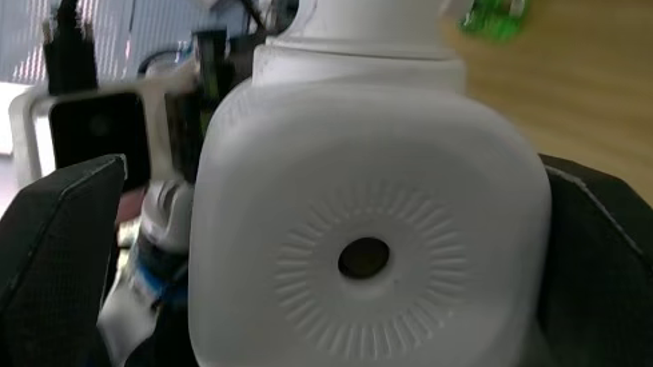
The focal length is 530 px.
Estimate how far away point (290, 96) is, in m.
0.080
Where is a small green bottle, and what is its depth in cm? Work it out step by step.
Pixel: (501, 0)
Edges: (474, 1), (524, 17)
Apparent size = sqrt((524 - 474)**2 + (17 - 1)**2) = 52 px
Actual size ~ 3.2 cm
Distance = focal length * actual size / apparent size = 530 * 3.2 / 52 = 32.6 cm
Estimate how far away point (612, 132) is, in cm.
26.2
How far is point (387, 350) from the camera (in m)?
0.086
